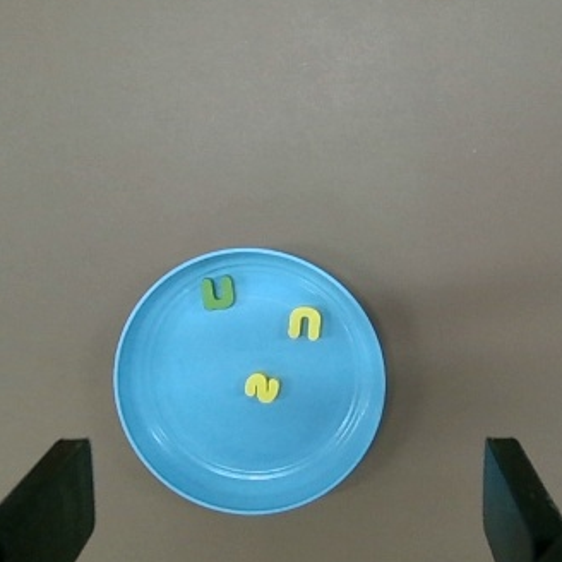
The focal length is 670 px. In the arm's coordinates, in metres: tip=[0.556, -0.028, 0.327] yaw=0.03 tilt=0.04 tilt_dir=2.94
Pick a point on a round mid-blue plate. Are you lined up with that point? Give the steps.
Round mid-blue plate: at (237, 442)
Spot straight below the gripper: (335, 248)
Error right in the picture ≈ -0.076 m
Error up in the picture ≈ -0.146 m
Picture right, in the arm's axes = (cos(yaw), sin(yaw)) = (cos(0.03), sin(0.03)) = (1.000, 0.030)
Picture up, in the arm's axes = (-sin(yaw), cos(yaw)) = (-0.030, 1.000)
Move = error right * picture right + error up * picture up = -0.076 * (1.000, 0.030) + (-0.146) * (-0.030, 1.000) = (-0.072, -0.148) m
Goal = tip + move = (0.556, -0.028) + (-0.072, -0.148) = (0.484, -0.176) m
Distance to move = sqrt((-0.072)^2 + (-0.148)^2) = 0.165 m
Lined up (within 0.02 m)? 0.165 >= 0.02, so no
